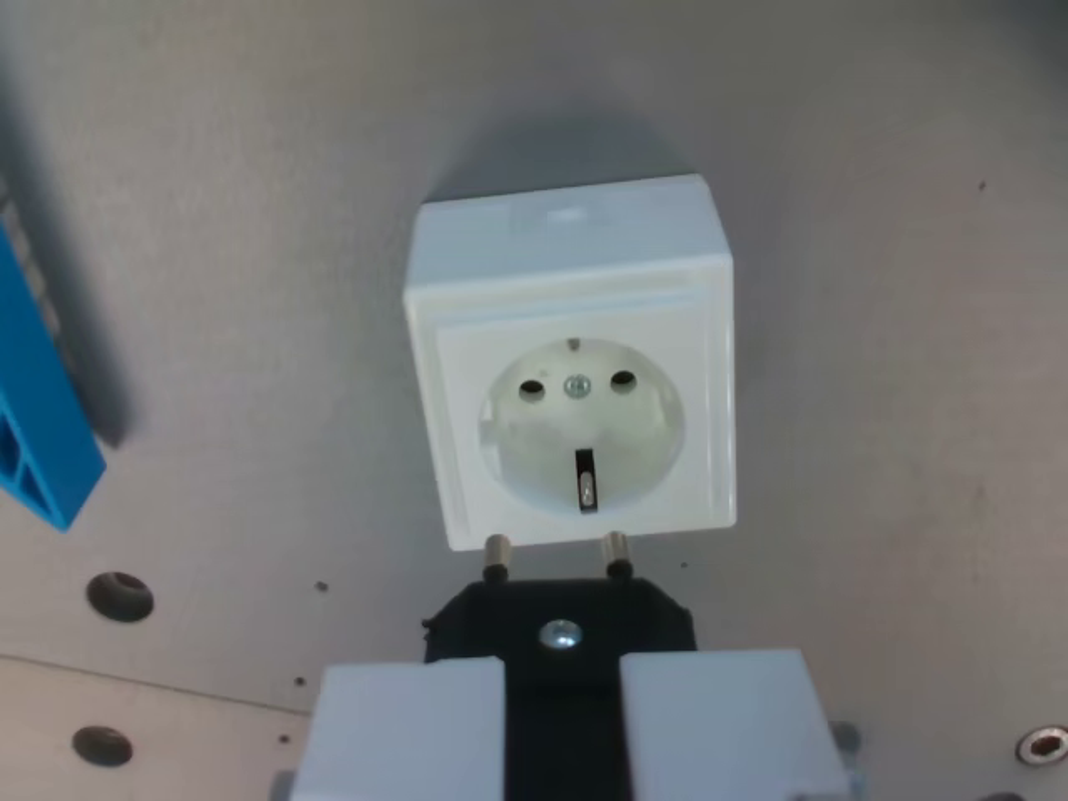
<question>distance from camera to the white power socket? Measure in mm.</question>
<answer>198</answer>
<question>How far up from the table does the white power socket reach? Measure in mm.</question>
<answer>50</answer>
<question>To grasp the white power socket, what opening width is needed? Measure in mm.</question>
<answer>59</answer>
